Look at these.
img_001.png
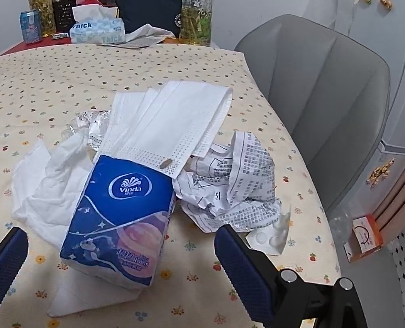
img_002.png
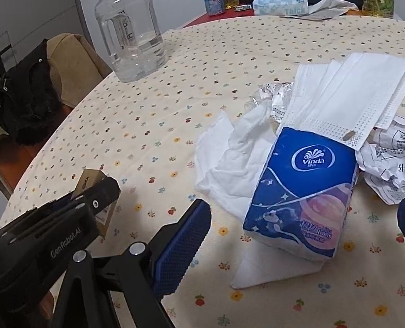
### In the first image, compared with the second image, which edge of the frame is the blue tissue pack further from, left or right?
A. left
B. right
B

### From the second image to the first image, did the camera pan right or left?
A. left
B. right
B

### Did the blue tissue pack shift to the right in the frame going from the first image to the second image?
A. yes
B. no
A

